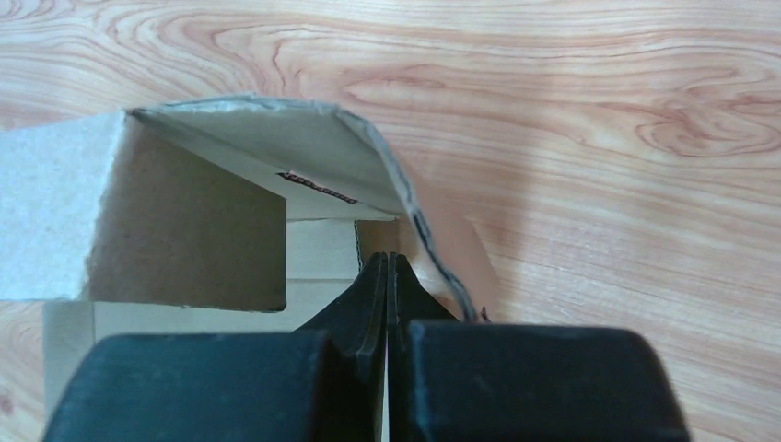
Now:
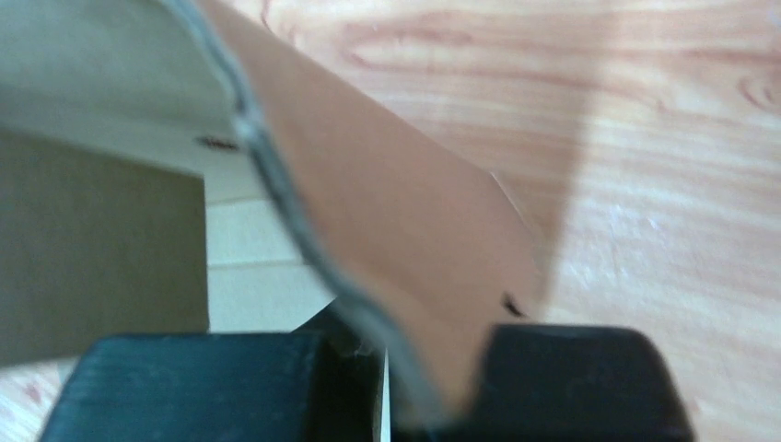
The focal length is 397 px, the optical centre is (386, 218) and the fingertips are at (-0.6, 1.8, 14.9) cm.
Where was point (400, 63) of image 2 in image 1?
[387, 101]
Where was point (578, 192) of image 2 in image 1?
[526, 207]
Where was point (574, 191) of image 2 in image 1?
[522, 205]
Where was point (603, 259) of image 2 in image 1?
[545, 260]
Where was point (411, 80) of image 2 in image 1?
[396, 115]
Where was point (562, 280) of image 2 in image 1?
[514, 277]
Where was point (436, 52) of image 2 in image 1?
[416, 94]
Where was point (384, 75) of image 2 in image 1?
[374, 110]
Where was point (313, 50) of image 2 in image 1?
[316, 87]
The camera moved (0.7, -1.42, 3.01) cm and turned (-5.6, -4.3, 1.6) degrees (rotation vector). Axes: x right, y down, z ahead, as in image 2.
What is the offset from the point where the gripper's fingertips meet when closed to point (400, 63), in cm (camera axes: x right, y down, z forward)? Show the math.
In image 1: (387, 101)
Lens distortion: small
With the camera's turn undone = (387, 101) rotated by (5.6, 4.3, -1.6) degrees = (413, 57)
Shift in x = 413 - 400 = 13 px
Pixels from centre = 413 - 386 = 27 px
Depth = (focal length * move right - pixels from centre * move ahead) / shift = (397 * 0.7 - 27 * 3.01) / 13 = (277.9 - 81.27) / 13 = 196.63 / 13 = 15.1 cm
Right of the camera = (x - centre x) * depth / focal length = (400 - 386) * 15.1 / 397 = 0.5 cm
Down from the camera = (y - centre y) * depth / focal length = (63 - 218) * 15.1 / 397 = -5.9 cm
Offset = (right, down, depth) - fingertips = (0.5, -5.9, 15.1) - (-0.6, 1.8, 14.9) = (1.1, -7.7, 0.2) cm
Between the fingers? no
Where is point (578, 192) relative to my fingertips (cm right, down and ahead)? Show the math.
In image 1: (526, 207)
Lens distortion: small
With the camera's turn undone = (526, 207) rotated by (5.6, 4.3, -1.6) degrees = (561, 162)
Shift in y = 162 - 192 = -30 px
Pixels from centre = 162 - 218 = -56 px
Depth = (focal length * move down - pixels from centre * move ahead) / shift = (397 * (-1.42) - (-56) * 3.01) / (-30) = (-563.74 - (-168.56)) / (-30) = -395.18 / (-30) = 13.2 cm
Right of the camera = (x - centre x) * depth / focal length = (578 - 386) * 13.2 / 397 = 6.4 cm
Down from the camera = (y - centre y) * depth / focal length = (192 - 218) * 13.2 / 397 = -0.9 cm
Offset = (right, down, depth) - fingertips = (6.4, -0.9, 13.2) - (-0.6, 1.8, 14.9) = (7.0, -2.7, -1.7) cm
Between the fingers? no
